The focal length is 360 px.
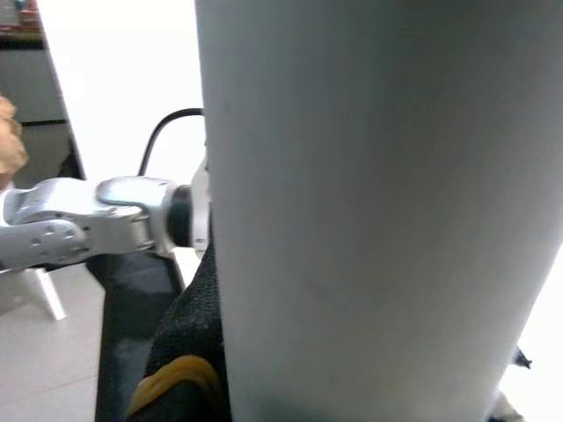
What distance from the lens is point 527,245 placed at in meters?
0.050

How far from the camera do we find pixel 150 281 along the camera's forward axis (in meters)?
0.346

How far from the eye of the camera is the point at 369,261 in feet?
0.165

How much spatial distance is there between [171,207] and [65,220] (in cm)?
6.8

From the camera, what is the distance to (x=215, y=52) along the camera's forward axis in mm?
52

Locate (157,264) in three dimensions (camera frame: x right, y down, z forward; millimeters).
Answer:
(-127, 58, 365)

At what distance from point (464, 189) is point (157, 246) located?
0.824ft

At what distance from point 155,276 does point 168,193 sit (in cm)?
12.5

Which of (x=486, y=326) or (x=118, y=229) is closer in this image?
(x=486, y=326)

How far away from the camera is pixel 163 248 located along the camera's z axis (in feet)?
0.875

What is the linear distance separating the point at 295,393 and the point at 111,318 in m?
0.294

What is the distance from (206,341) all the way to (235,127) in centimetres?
4.0

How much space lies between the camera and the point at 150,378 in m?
0.064

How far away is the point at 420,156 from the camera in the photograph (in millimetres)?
45

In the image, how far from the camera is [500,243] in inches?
1.94

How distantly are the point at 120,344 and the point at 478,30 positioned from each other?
31.5 centimetres

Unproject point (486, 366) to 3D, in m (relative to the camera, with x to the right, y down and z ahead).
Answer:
(0.035, 0.027, 0.060)

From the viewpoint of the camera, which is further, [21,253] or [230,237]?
[21,253]

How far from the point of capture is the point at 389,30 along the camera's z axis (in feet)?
0.136

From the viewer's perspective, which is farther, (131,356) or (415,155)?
(131,356)

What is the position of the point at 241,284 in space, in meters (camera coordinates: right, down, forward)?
(-0.007, 0.013, 0.060)
